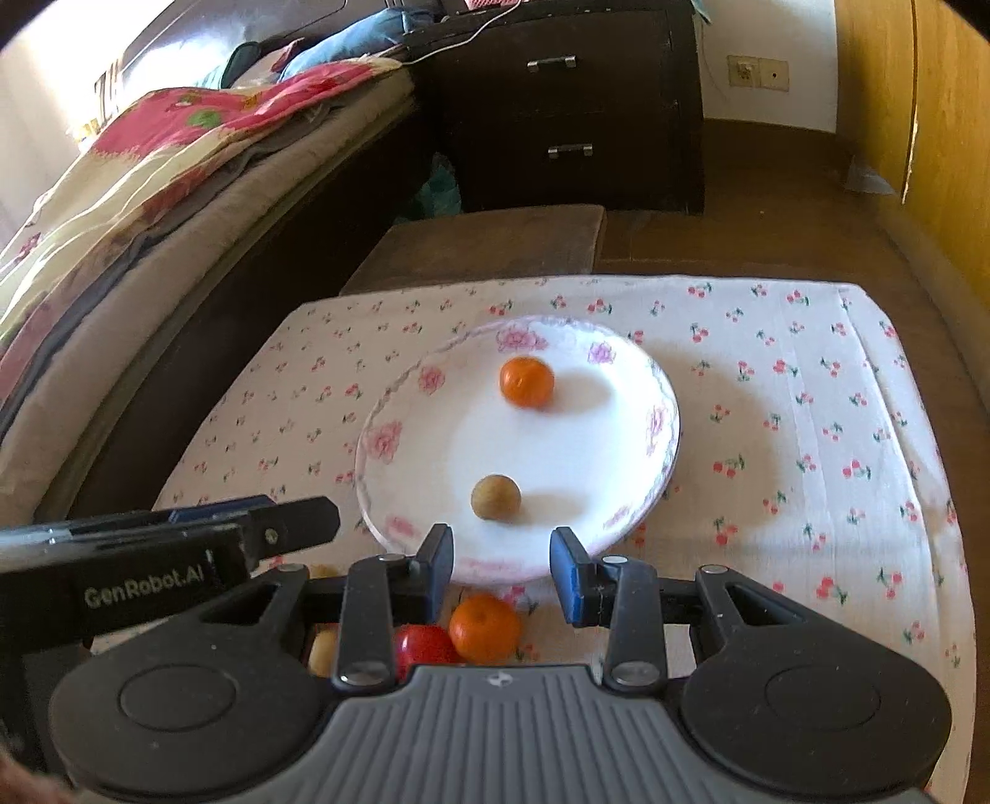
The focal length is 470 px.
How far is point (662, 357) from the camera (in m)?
0.295
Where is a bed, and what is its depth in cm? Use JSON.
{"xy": [155, 186], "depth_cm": 34.5}
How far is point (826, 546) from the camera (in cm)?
18.7
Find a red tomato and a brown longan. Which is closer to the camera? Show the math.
Red tomato: at (424, 647), depth ~ 19.6 cm
Brown longan: at (495, 496), depth ~ 23.7 cm
Depths: 19.6 < 23.7
Answer: red tomato
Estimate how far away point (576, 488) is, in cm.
24.6
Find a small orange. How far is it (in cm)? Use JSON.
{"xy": [526, 382], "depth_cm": 27.5}
